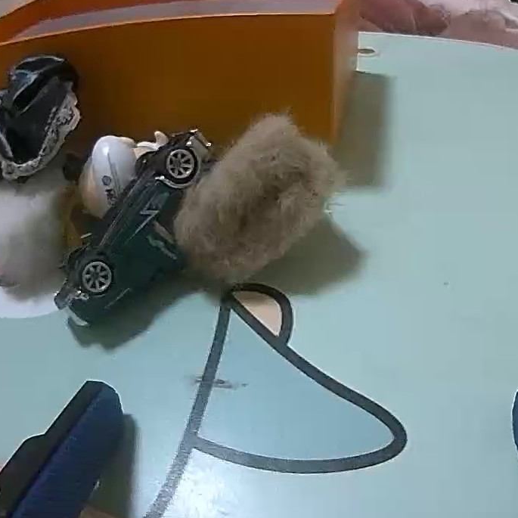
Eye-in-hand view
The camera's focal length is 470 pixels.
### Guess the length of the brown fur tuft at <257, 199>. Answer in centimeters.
5.4 cm

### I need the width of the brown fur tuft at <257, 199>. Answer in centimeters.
3.4 cm

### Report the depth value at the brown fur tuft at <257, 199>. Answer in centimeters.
13.3 cm

